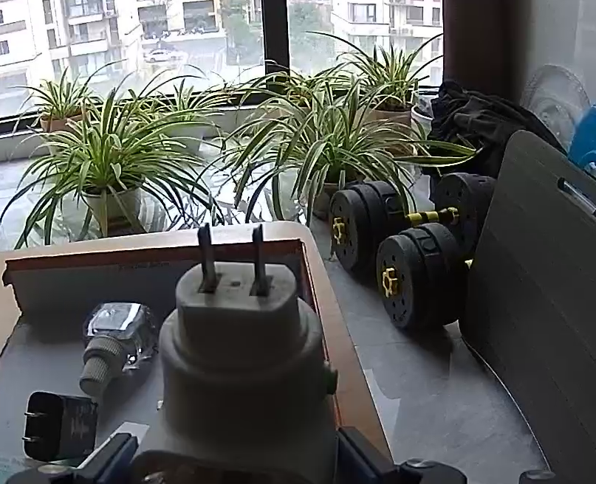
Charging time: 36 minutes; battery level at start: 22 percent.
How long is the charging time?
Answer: 36 minutes
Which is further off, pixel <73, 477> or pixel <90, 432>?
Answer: Pixel <90, 432> is the more distant one.
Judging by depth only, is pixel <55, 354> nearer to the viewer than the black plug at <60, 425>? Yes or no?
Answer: No.
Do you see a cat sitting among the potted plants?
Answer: No, there is no cat among the plants.
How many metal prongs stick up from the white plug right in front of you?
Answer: Two prongs
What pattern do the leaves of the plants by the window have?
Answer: The long, narrow leaves are striped lengthwise in green and a paler cream colour.
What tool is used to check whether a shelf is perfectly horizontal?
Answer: A spirit level
